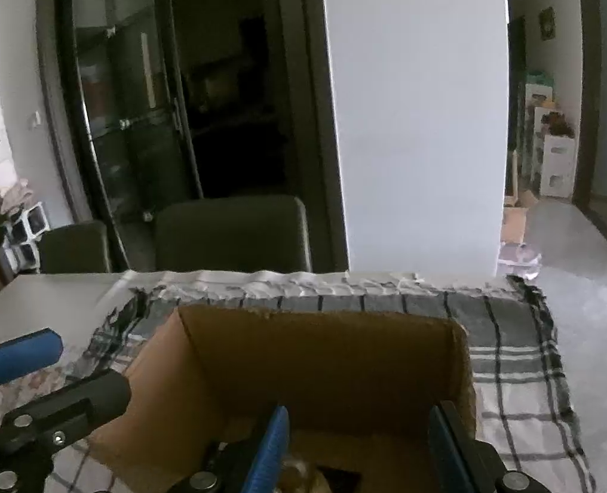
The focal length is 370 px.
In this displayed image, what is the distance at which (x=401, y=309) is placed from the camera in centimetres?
49.7

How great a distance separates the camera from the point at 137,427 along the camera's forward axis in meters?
0.234

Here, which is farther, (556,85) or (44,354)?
(556,85)

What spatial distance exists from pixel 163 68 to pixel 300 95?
0.659 meters

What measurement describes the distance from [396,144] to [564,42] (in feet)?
9.666

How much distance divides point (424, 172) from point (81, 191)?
181.5 cm

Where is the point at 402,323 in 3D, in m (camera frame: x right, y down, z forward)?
(0.068, 0.053, 0.243)

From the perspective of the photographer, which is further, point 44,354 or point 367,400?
point 367,400

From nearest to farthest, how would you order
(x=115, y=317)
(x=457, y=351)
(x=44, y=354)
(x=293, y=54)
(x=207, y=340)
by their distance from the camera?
(x=44, y=354)
(x=457, y=351)
(x=207, y=340)
(x=115, y=317)
(x=293, y=54)

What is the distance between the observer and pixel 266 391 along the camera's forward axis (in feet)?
1.044

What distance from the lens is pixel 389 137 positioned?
1224mm

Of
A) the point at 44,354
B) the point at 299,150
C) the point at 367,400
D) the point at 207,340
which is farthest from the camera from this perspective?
the point at 299,150

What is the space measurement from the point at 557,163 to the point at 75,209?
12.079ft

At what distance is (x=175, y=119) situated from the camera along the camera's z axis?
1537 millimetres

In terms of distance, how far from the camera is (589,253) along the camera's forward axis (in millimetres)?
1897

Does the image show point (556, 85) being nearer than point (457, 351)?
No

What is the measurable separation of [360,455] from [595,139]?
338.3 cm

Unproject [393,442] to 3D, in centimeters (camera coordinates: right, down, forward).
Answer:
(7.9, 17.8, 29.5)

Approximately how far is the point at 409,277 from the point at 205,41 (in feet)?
4.618

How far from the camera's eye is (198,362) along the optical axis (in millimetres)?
323

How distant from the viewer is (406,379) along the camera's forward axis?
0.261 metres

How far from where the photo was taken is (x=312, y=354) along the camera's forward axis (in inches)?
10.91

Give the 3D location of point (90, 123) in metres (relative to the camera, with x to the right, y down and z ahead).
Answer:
(-1.168, -0.708, 1.692)
